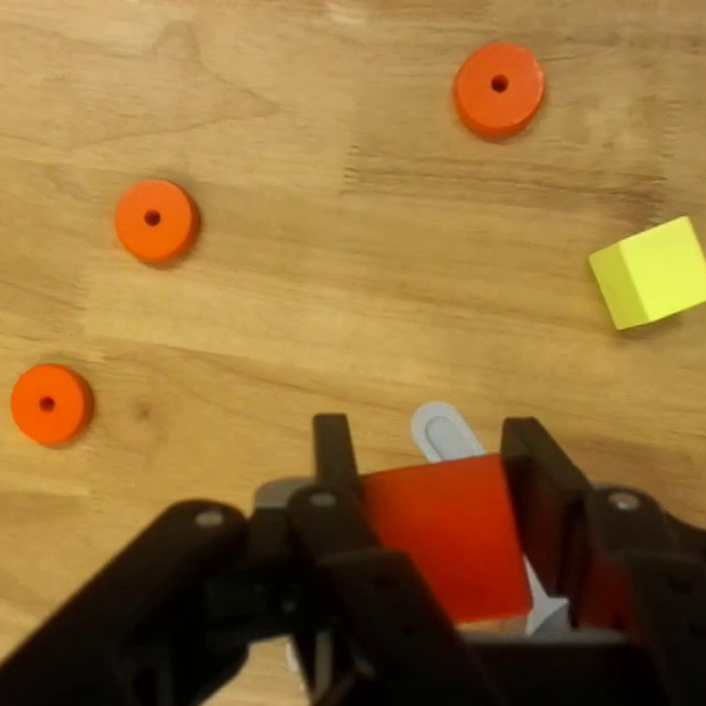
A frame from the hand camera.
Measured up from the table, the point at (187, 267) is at 0.0 centimetres.
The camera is 34.1 centimetres above the table.
